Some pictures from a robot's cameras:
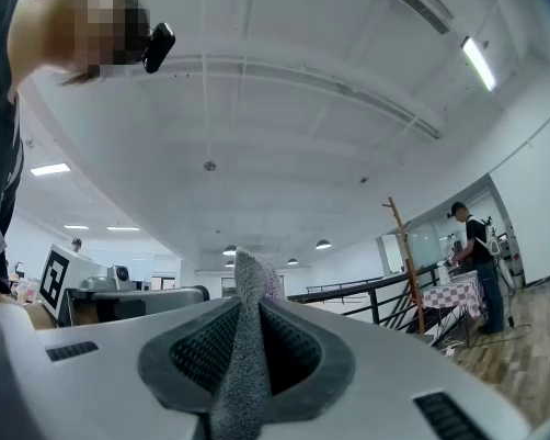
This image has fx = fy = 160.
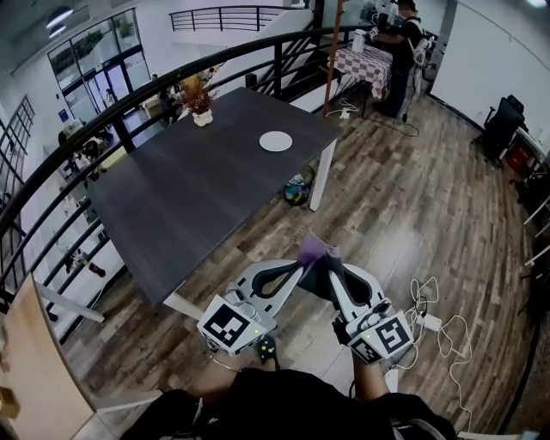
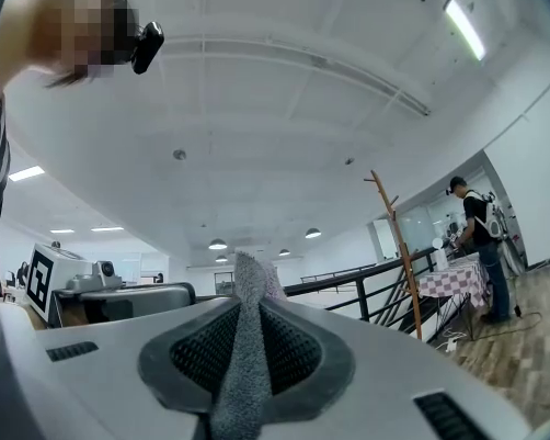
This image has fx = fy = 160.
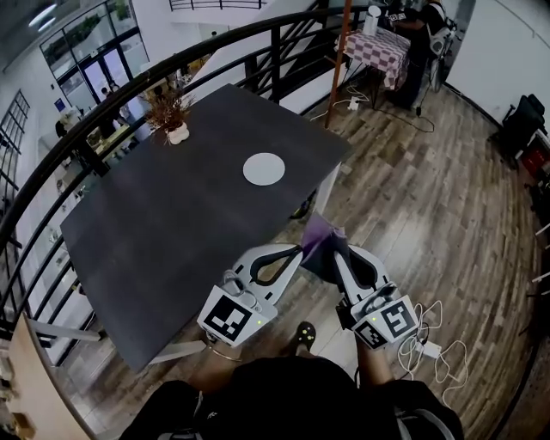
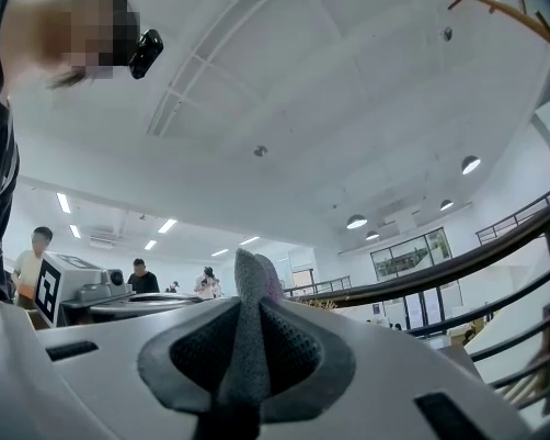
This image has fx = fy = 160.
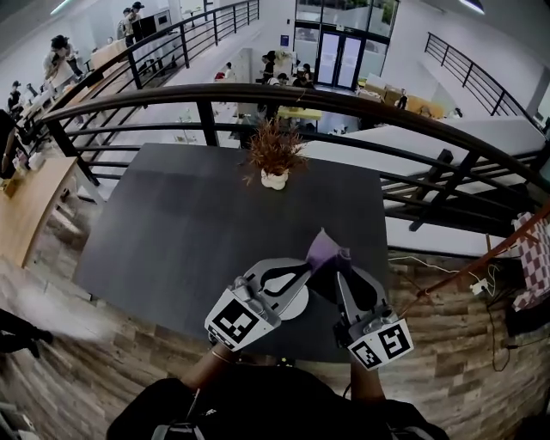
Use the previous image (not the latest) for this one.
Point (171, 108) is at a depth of 1.73 meters.
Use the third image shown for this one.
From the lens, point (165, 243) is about 4.12 meters away.
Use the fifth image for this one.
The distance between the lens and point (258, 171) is 3.80 meters.
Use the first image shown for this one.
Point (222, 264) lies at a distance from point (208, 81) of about 7.30 meters.
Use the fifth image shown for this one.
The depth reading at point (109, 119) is 1.45 meters.
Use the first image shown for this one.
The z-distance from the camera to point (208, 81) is 1.77 meters.
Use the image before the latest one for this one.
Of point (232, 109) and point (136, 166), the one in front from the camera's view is point (136, 166).
